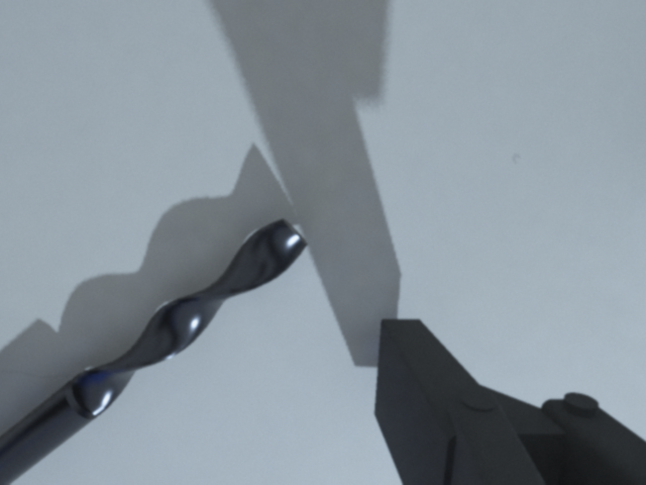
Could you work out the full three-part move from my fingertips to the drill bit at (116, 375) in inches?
0.4 to the left, 0.0 down and 0.1 back
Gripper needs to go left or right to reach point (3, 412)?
left
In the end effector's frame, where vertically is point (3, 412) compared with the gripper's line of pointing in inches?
0.6 down
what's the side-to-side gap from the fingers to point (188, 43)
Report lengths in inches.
0.3 to the right
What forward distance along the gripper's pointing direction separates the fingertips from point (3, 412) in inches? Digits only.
0.3
